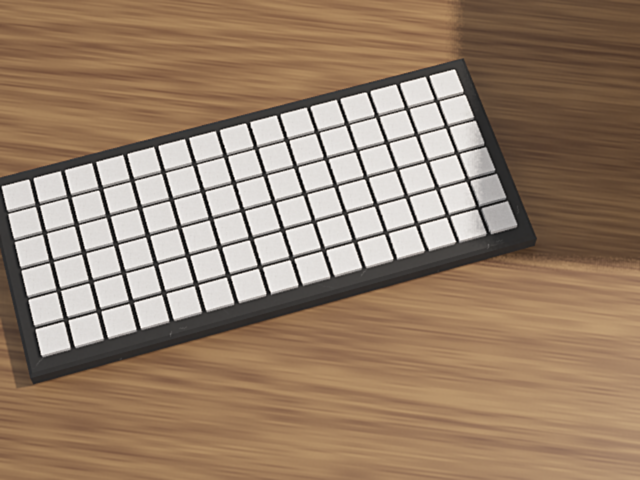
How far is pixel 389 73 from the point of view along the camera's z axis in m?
0.927

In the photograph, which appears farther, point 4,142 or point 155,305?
point 4,142

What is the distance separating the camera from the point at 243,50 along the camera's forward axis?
93.5 cm

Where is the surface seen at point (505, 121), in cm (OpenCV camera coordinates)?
(11.4, -7.3, 91.2)

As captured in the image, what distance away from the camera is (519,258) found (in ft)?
2.860

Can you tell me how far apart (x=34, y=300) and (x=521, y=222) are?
0.934 feet

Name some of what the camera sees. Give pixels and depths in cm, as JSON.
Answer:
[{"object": "keyboard", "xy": [254, 218], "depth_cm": 86.4}]

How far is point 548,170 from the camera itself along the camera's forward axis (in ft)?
2.944

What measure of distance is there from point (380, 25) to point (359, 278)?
18.5cm

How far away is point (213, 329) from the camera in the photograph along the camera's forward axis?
841mm

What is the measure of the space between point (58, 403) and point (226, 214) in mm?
146

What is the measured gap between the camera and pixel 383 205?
2.846 feet

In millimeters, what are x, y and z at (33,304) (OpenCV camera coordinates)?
(-162, 37, 839)

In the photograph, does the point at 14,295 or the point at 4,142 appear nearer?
the point at 14,295

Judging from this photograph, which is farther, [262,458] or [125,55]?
[125,55]

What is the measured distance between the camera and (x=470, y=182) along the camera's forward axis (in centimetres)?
87.8

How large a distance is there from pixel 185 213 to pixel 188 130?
5.8 cm

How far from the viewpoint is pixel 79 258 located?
0.852 m
